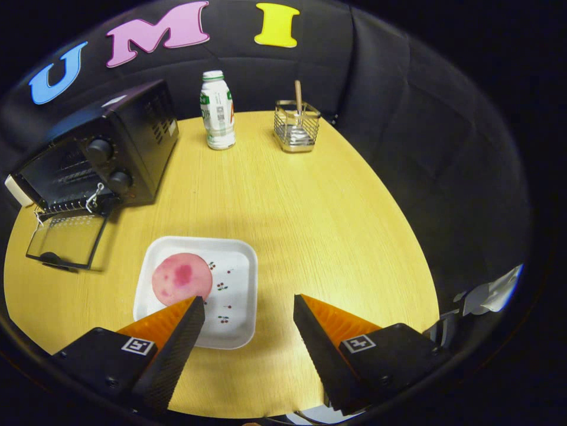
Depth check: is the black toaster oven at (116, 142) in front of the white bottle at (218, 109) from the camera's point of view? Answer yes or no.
yes
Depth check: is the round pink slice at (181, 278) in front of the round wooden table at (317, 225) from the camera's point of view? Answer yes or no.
yes
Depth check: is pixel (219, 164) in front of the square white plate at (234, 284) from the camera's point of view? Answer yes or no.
no
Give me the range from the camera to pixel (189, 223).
approx. 27 centimeters
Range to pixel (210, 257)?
approx. 24 centimeters
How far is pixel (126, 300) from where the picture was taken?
approx. 17 centimeters
